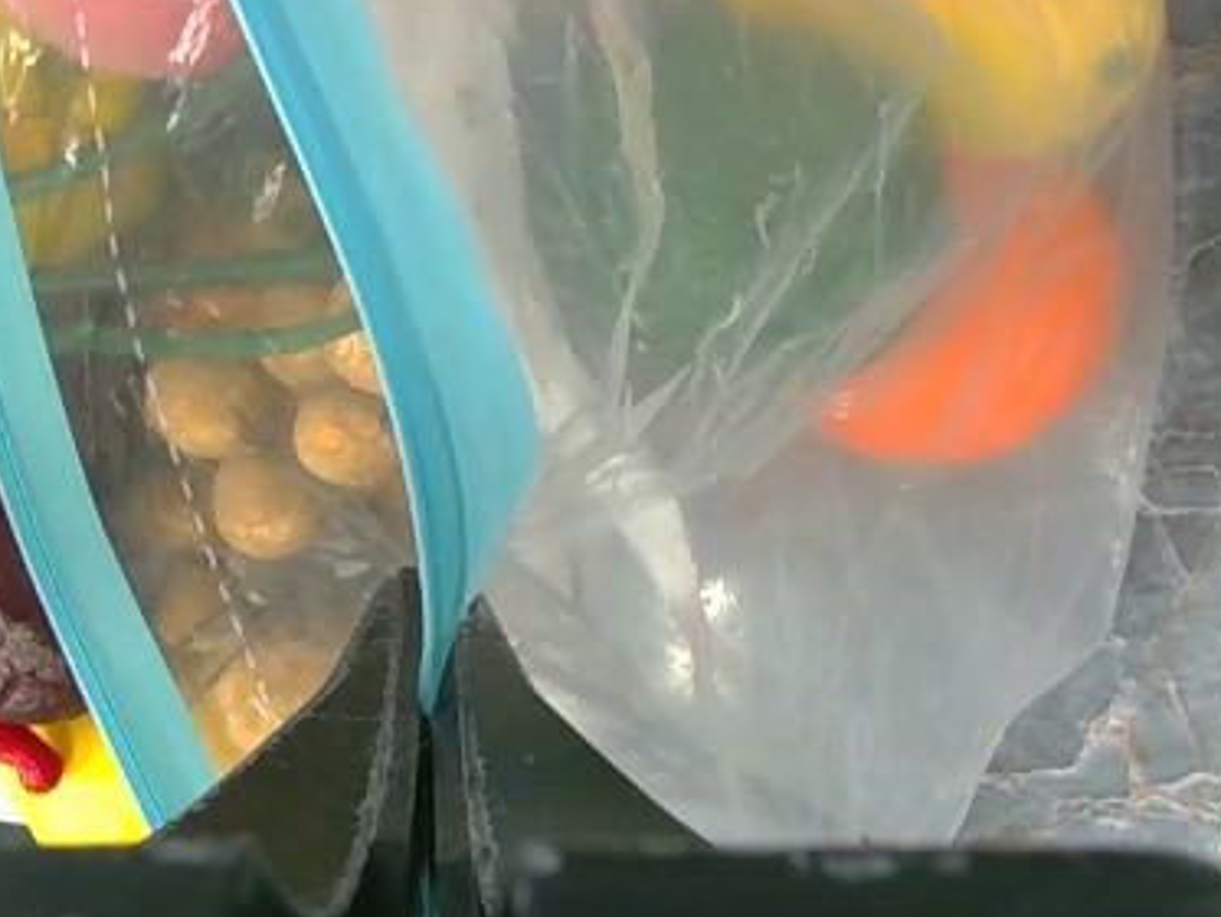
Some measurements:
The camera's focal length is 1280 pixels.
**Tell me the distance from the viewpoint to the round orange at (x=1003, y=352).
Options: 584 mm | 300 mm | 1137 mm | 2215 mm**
300 mm

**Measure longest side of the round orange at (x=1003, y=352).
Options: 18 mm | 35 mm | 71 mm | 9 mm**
71 mm

